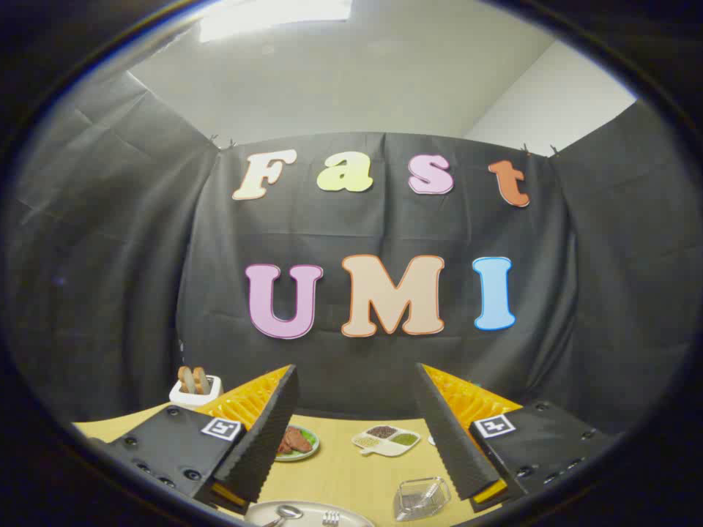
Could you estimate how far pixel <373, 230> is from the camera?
Around 84.4 centimeters
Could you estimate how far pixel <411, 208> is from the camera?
Around 85.8 centimeters
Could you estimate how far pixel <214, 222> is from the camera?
Around 92.8 centimeters
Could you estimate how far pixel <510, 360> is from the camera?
Around 63.5 centimeters
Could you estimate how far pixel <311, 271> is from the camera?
Around 81.9 centimeters
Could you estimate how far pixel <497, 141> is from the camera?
Around 147.1 centimeters
